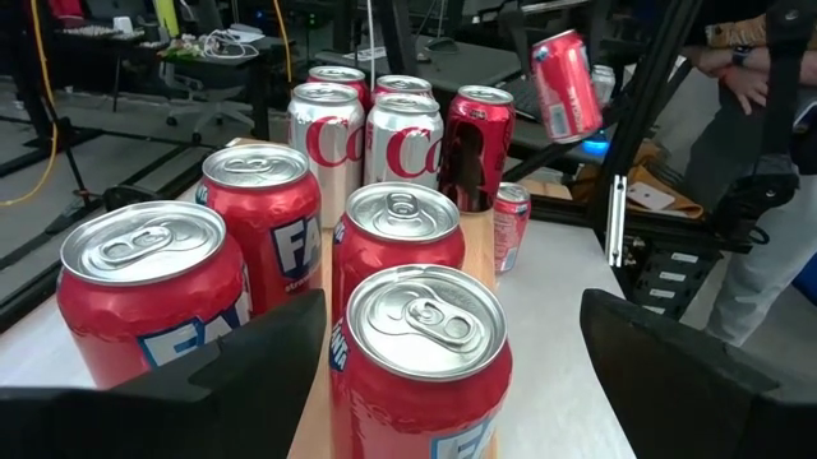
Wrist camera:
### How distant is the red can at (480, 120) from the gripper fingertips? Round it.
0.31 m.

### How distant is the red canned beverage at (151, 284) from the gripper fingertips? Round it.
0.11 m.

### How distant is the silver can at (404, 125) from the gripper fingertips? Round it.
0.24 m.

